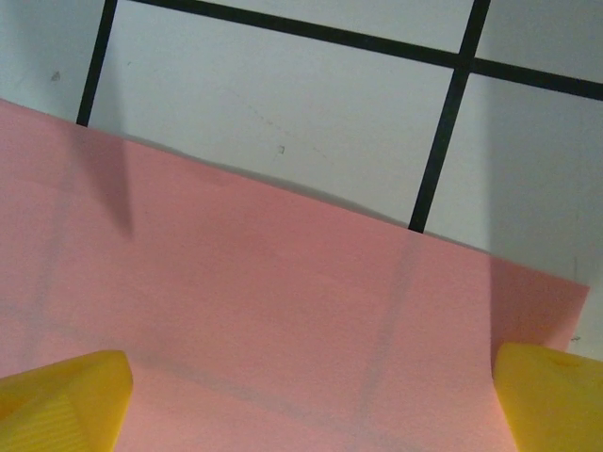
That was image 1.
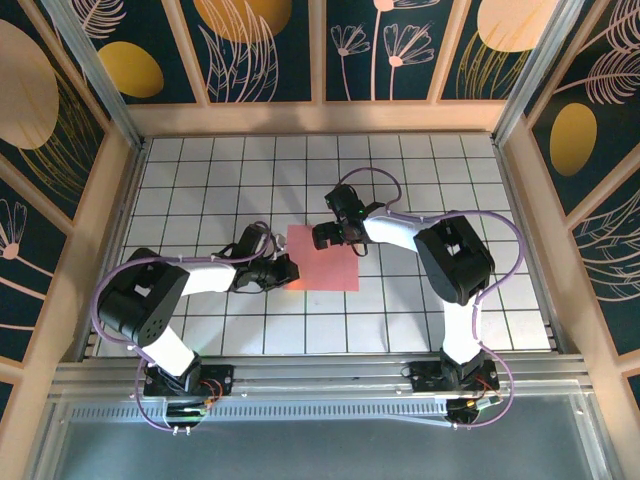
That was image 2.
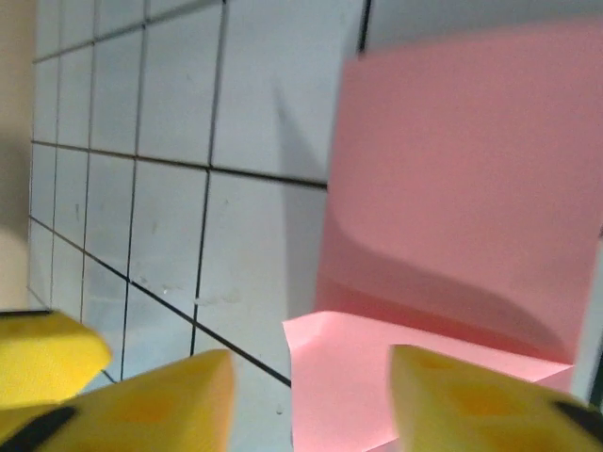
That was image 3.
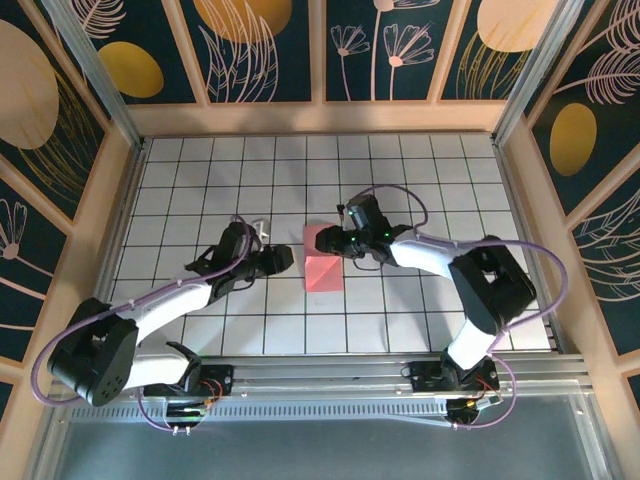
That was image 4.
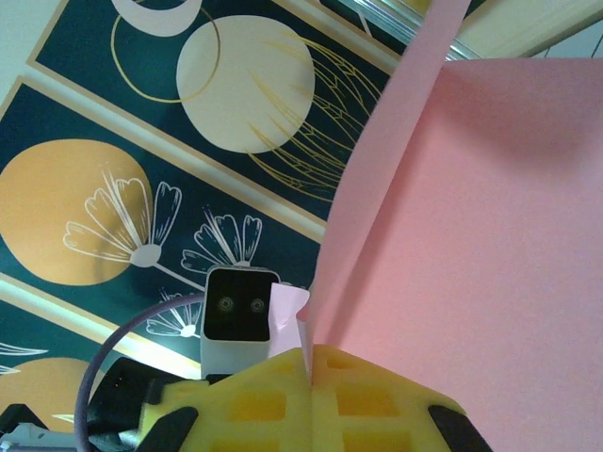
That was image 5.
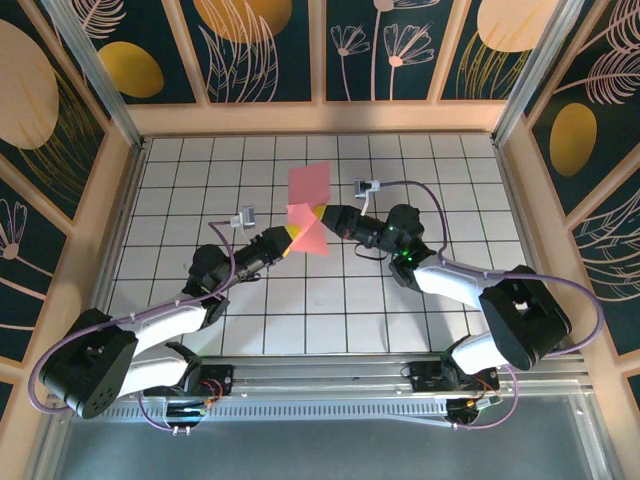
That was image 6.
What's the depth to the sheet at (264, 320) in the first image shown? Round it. 0.10 metres
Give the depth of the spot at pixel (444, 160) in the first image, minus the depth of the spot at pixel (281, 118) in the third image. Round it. -0.09 metres
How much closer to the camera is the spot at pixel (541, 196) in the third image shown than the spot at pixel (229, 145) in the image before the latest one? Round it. 0.57 metres
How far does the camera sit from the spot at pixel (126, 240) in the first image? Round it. 0.11 metres
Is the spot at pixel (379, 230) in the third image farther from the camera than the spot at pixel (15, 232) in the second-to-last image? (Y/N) N
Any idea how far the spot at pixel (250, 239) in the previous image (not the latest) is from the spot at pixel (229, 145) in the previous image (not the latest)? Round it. 0.18 metres
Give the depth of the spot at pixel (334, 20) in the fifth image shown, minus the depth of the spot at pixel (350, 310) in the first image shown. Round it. 0.60 metres
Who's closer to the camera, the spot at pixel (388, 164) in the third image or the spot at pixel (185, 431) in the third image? The spot at pixel (185, 431) in the third image
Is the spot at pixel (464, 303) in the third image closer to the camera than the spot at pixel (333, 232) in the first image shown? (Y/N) N
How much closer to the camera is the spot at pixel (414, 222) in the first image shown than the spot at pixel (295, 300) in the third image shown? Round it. 0.09 metres
